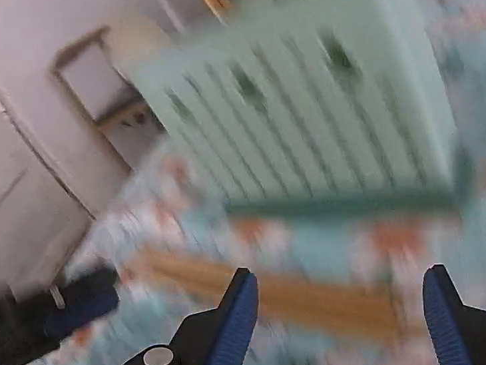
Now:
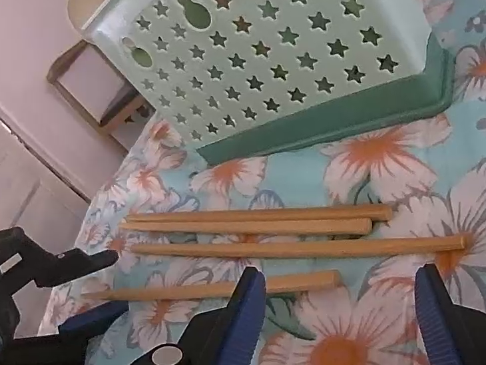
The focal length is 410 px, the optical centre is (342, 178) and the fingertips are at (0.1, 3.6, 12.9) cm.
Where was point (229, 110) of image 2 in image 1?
[258, 171]
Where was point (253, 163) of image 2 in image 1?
[275, 224]
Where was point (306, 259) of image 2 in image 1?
[326, 327]
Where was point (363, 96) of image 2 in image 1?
[386, 183]
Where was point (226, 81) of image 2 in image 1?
[261, 147]
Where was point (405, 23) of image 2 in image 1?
[440, 134]
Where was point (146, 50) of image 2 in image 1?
[188, 104]
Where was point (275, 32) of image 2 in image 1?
[317, 115]
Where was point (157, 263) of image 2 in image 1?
[174, 307]
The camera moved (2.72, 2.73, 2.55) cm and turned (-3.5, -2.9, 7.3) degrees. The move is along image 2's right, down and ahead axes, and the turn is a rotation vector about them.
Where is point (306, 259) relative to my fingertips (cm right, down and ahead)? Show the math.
Same point in image 1: (326, 327)
Lens distortion: small
With the camera's turn undone = (326, 327) rotated by (3.5, 2.9, -7.3) degrees = (364, 299)
Parallax in x = 364 - 306 = 58 px
Pixels from centre = 364 - 342 = 22 px
Depth = (focal length · move right - pixels from centre · move ahead) / parallax = (410 · 2.72 - 22 · 2.55) / 58 = (1115.2 - 56.1) / 58 = 1059.1 / 58 = 18.3 cm
Right of the camera = (x - centre x) · depth / focal length = (306 - 342) · 18.3 / 410 = -1.6 cm
Down from the camera = (y - centre y) · depth / focal length = (259 - 178) · 18.3 / 410 = 3.6 cm
From the fingertips = (right, down, depth) - fingertips = (-1.6, 3.6, 18.3) - (0.1, 3.6, 12.9) = (-1.7, 0.0, 5.4) cm
Between the fingers? no
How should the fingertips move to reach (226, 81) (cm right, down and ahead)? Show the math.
Same point in image 1: (261, 147)
Lens distortion: too large to triangulate
Depth ≈ 22.1 cm
Right of the camera ≈ -6.6 cm
Down from the camera ≈ -5.5 cm
From the fingertips = (right, down, depth) - fingertips = (-6.6, -5.5, 22.1) - (0.1, 3.6, 12.9) = (-6.7, -9.1, 9.2) cm
Between the fingers? no
